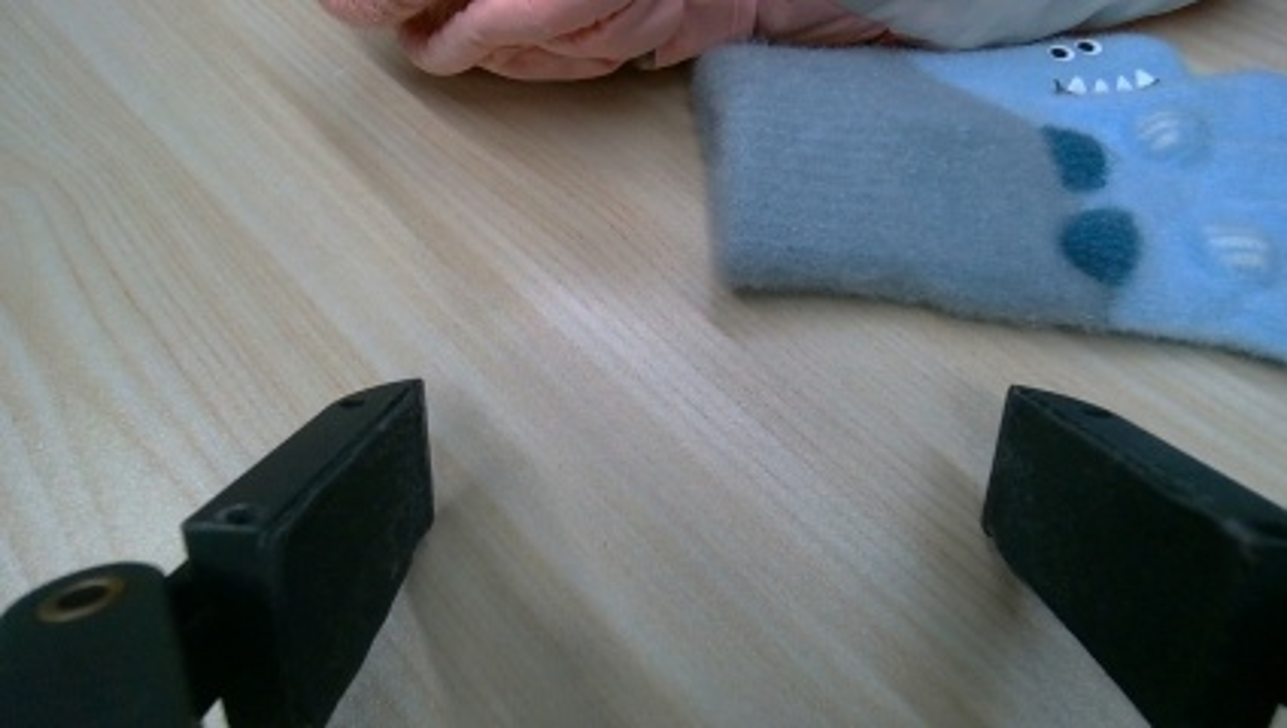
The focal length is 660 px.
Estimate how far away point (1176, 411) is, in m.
0.107
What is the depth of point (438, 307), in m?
0.118
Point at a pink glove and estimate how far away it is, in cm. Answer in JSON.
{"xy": [529, 37], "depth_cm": 10.6}
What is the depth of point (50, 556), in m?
0.097
